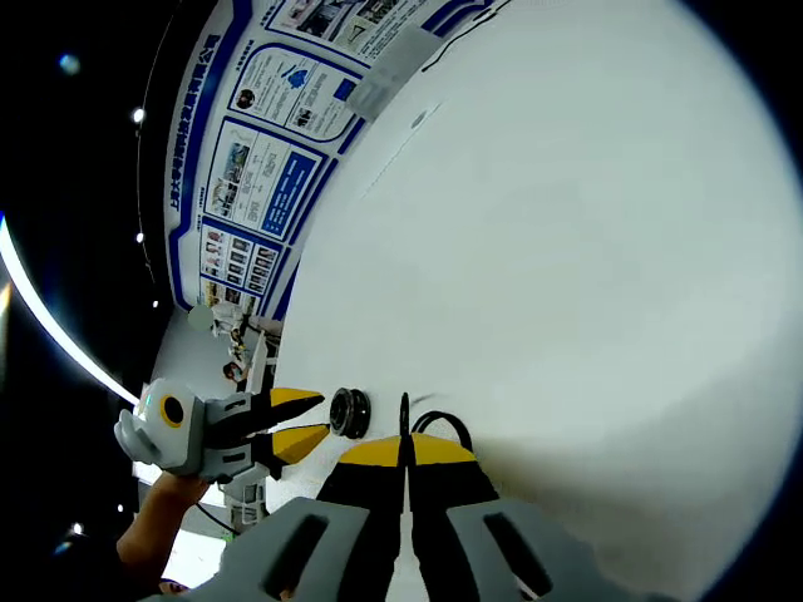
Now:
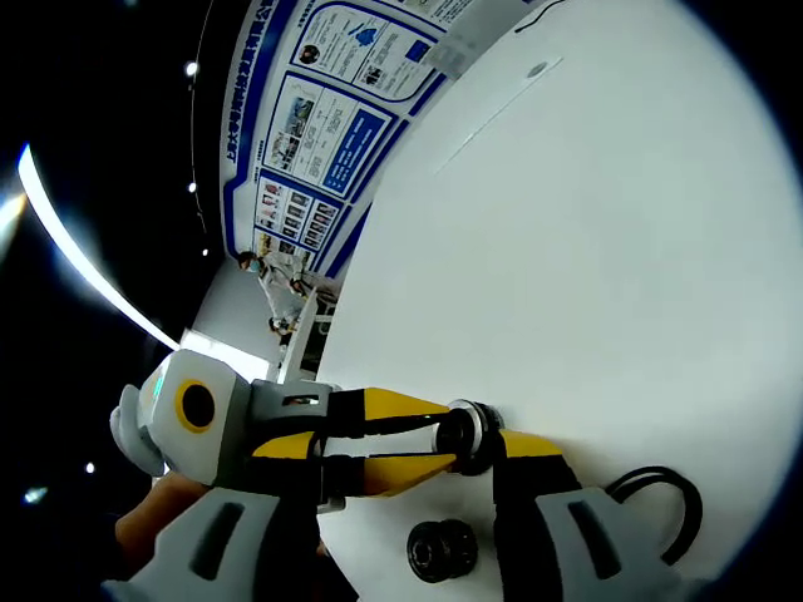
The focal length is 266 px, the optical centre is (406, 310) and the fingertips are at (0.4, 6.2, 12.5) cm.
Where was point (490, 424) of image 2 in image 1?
[359, 404]
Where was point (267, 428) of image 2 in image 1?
[217, 428]
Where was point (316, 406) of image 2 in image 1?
[244, 406]
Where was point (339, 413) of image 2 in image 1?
[257, 407]
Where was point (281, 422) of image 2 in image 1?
[225, 421]
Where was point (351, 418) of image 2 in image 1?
[265, 408]
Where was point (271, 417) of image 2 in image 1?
[219, 420]
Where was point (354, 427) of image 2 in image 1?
[270, 418]
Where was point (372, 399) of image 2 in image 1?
[276, 394]
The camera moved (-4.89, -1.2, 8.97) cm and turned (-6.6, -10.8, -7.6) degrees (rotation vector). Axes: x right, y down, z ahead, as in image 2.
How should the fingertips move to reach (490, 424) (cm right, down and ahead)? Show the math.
In image 1: (359, 404)
Lens distortion: too large to triangulate
Depth ≈ 12.2 cm
Right of the camera ≈ 4.3 cm
Down from the camera ≈ 5.8 cm
From the fingertips = (right, down, depth) − fingertips = (4.3, 5.8, 12.2) − (0.4, 6.2, 12.5) = (3.9, -0.4, -0.3) cm
Between the fingers? maybe
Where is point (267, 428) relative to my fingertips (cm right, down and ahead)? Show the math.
In image 1: (217, 428)
Lens distortion: too large to triangulate
Depth ≈ 13.7 cm
Right of the camera ≈ -8.6 cm
Down from the camera ≈ 7.3 cm
From the fingertips = (right, down, depth) − fingertips = (-8.6, 7.3, 13.7) − (0.4, 6.2, 12.5) = (-9.0, 1.1, 1.2) cm
Between the fingers? no
